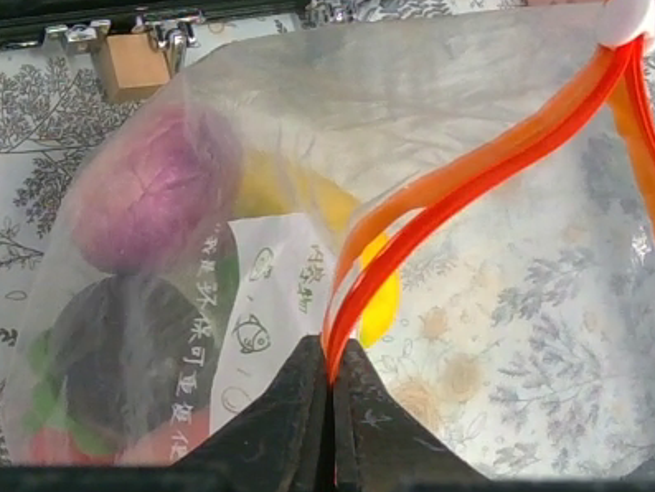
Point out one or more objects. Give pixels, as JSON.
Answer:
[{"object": "purple ball", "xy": [150, 189]}, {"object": "clear zip-top bag", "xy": [462, 109]}, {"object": "white slider", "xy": [629, 15]}, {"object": "orange-red zipper", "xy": [522, 157]}]

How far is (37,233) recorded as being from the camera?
0.329 meters

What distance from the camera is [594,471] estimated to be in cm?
47.6

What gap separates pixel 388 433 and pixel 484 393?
0.366 meters

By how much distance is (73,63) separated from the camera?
345 millimetres

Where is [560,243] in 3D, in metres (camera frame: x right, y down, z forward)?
(0.160, -0.001, 0.485)

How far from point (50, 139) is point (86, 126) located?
1.8 cm

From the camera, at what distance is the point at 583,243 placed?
19.53 inches

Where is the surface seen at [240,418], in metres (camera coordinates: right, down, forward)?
(-0.012, 0.024, 0.097)

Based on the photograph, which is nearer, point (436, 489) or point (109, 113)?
point (436, 489)

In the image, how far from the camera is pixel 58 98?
34.0cm

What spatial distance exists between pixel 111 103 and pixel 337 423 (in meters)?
0.290

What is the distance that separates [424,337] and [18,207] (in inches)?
9.20

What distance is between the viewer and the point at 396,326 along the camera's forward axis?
0.416m

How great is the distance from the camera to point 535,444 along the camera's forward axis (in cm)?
45.5

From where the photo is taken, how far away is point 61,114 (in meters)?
0.340
